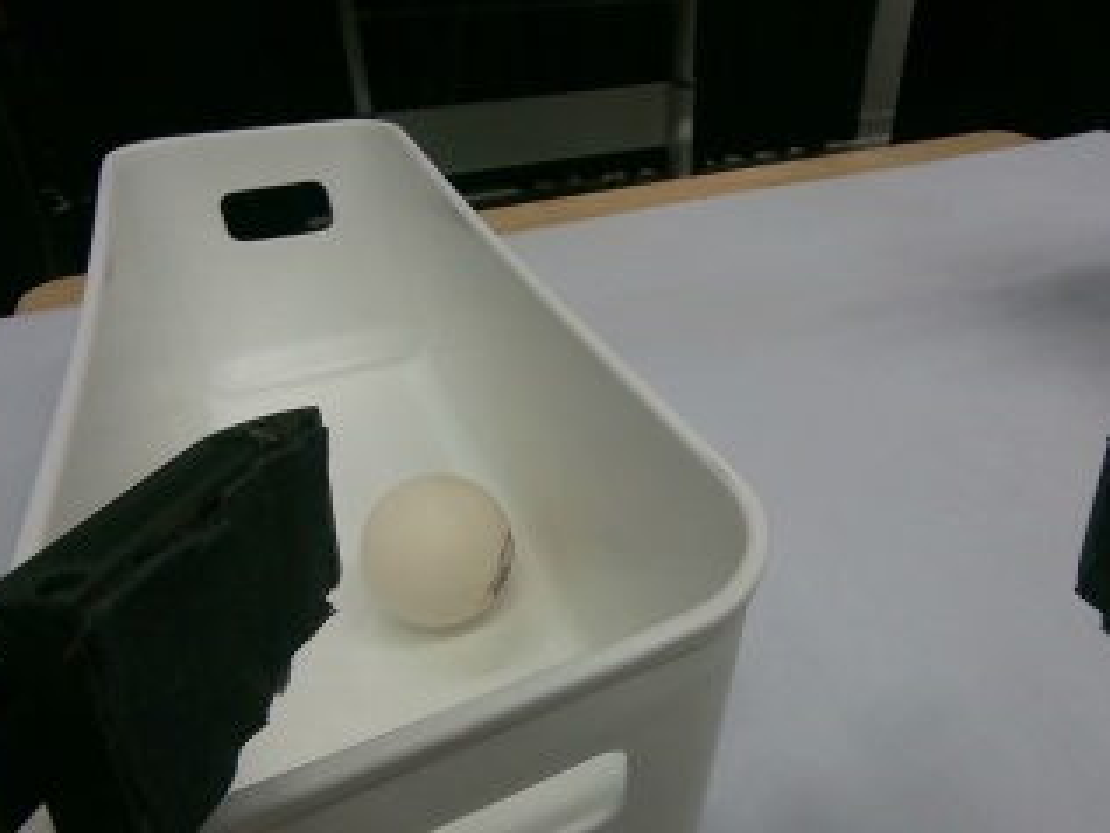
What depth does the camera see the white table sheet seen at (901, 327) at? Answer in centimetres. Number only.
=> 36.2
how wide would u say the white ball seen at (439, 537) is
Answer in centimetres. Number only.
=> 3.8
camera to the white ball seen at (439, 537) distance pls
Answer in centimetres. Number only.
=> 19.4
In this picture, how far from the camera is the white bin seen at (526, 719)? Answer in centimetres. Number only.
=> 8.7
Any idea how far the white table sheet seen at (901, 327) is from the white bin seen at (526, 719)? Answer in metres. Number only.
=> 0.317
